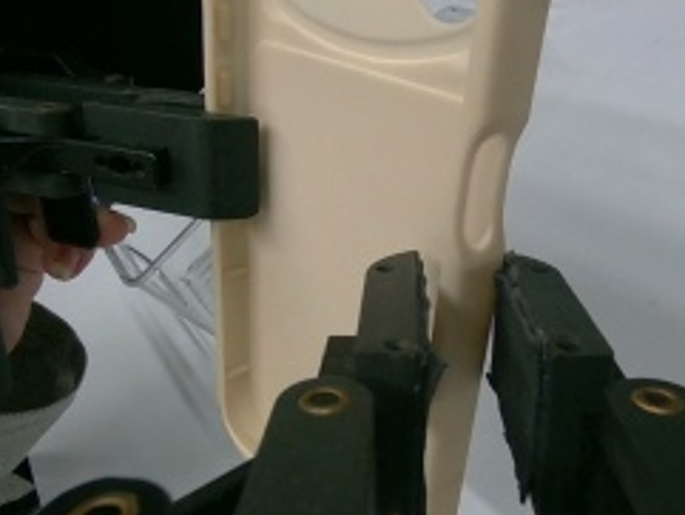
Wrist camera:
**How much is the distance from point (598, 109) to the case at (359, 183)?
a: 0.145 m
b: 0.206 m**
b

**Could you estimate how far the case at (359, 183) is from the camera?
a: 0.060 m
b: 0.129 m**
b

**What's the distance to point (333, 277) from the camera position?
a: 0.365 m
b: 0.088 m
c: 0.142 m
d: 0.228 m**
c

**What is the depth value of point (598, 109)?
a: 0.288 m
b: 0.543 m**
a

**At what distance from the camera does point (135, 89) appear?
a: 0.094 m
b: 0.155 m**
b

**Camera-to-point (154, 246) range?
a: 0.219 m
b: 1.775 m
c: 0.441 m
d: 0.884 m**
c

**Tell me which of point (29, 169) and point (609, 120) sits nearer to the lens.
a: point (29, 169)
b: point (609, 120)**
a

